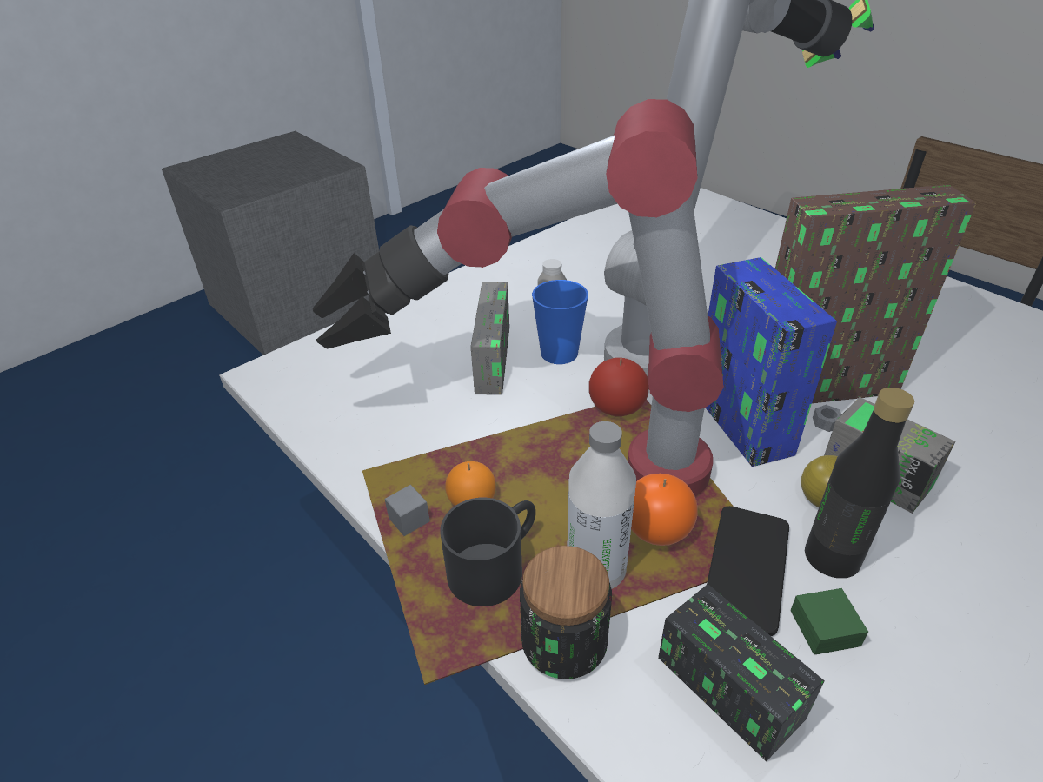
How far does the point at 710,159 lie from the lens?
3.590 meters

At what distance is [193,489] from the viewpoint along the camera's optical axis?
214.3 centimetres

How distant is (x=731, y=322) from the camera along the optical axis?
88.2 cm

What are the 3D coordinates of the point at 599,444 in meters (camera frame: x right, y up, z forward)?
(0.071, -0.049, 0.656)

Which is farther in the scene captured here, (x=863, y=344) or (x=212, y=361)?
(x=212, y=361)

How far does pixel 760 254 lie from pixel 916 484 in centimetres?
62.6

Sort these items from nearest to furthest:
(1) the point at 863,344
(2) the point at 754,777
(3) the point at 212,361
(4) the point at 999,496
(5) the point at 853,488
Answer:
(2) the point at 754,777, (5) the point at 853,488, (4) the point at 999,496, (1) the point at 863,344, (3) the point at 212,361

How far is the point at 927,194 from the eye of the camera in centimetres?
84.8

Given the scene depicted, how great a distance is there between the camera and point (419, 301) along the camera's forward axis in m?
1.230

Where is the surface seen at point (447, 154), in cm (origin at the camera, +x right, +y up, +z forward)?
(-38.3, 122.0, 367.7)

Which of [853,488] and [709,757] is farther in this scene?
[853,488]

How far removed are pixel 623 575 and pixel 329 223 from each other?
6.945ft

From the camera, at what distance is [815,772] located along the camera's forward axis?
0.623 meters

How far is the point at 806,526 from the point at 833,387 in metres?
0.243

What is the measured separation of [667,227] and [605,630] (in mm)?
380

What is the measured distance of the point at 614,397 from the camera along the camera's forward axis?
3.079 feet

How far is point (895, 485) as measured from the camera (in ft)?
2.269
